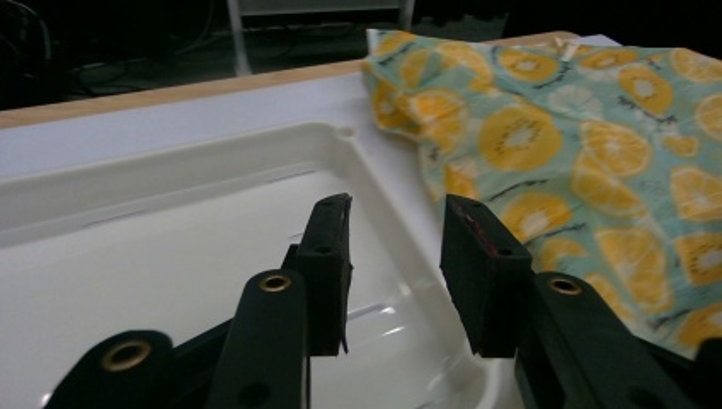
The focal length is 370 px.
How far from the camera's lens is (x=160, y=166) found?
233 millimetres

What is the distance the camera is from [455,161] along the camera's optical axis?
253 millimetres

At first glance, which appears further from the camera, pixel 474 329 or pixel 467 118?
pixel 467 118

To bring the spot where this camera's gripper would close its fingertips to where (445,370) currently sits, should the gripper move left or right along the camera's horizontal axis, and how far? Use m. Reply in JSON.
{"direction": "right", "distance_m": 0.033}

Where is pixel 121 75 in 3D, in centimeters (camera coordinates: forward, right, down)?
(151.7, -99.2, -53.4)

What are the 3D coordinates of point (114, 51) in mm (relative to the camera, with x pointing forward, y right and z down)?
(1420, -955, -592)

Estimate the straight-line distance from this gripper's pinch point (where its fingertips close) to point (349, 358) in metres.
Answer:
0.105

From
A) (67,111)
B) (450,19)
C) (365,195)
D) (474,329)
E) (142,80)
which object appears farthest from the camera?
(450,19)

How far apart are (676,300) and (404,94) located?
0.711 feet

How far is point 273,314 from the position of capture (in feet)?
0.197

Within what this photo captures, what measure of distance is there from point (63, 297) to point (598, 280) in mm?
291

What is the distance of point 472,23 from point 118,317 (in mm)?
2369

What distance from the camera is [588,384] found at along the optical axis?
0.048 metres

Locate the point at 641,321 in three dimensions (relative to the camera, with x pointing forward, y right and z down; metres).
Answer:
(0.200, 0.152, 0.063)

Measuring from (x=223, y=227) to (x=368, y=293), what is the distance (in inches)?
4.04

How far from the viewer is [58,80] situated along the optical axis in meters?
1.371

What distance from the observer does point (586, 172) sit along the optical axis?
22.6cm

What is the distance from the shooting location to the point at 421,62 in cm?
29.1

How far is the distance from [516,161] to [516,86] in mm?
82

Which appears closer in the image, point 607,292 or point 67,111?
point 607,292

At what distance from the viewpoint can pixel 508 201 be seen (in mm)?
230

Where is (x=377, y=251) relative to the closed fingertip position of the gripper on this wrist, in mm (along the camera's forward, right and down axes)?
(121, 0, 22)

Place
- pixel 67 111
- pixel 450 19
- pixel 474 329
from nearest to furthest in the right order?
pixel 474 329 < pixel 67 111 < pixel 450 19

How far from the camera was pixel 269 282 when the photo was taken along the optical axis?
0.227 ft

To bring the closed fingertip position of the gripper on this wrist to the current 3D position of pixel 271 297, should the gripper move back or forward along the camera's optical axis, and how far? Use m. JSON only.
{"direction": "back", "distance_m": 0.049}

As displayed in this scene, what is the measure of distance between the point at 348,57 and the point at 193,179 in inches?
67.27

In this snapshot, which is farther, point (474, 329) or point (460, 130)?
point (460, 130)
